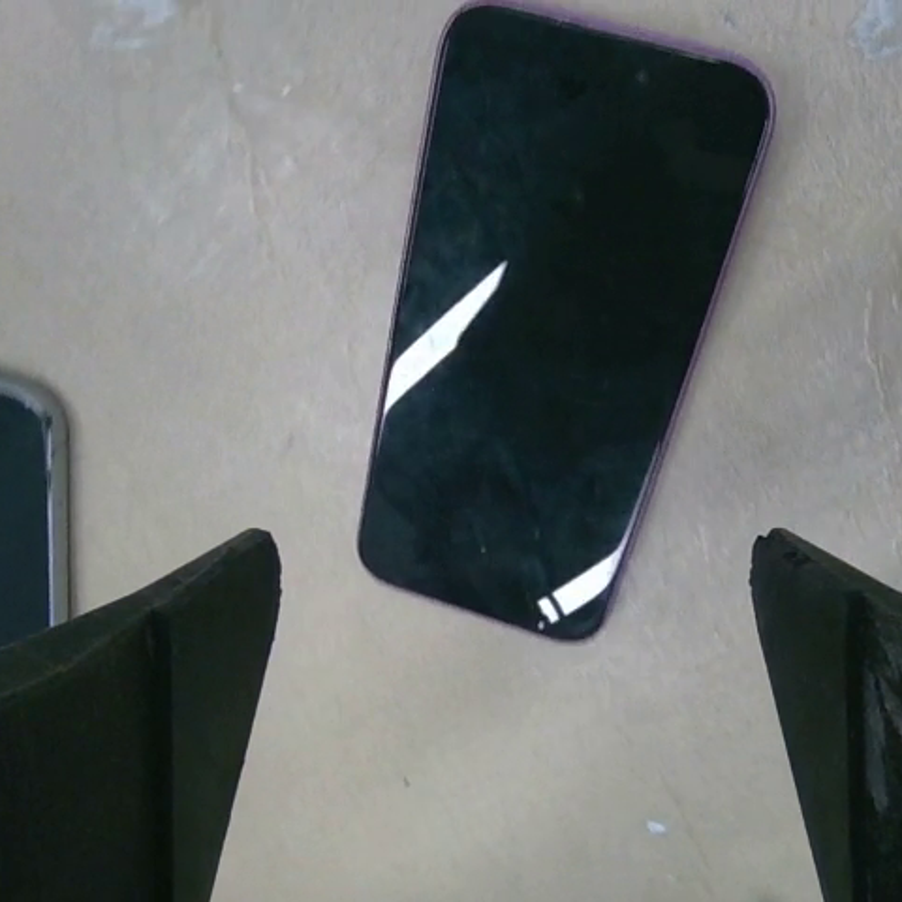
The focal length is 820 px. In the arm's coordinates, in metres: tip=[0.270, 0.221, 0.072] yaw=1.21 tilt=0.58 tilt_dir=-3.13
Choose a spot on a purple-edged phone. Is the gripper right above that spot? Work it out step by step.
Purple-edged phone: pixel (600, 126)
Spot straight below the gripper: (568, 453)
Error right in the image ≈ 0.007 m
Error up in the image ≈ 0.073 m
Image right, in the arm's axes = (cos(yaw), sin(yaw)) = (cos(1.21), sin(1.21)) = (0.353, 0.936)
Image up, in the arm's axes = (-sin(yaw), cos(yaw)) = (-0.936, 0.353)
Move = error right · image right + error up · image up = 0.007 · (0.353, 0.936) + 0.073 · (-0.936, 0.353) = (-0.066, 0.032) m
Goal = tip + move = (0.270, 0.221) + (-0.066, 0.032) = (0.204, 0.253) m
Distance to move = √((-0.066)² + 0.032²) = 0.073 m
Lined up (within 0.02 m)? 0.073 ≥ 0.02, so no
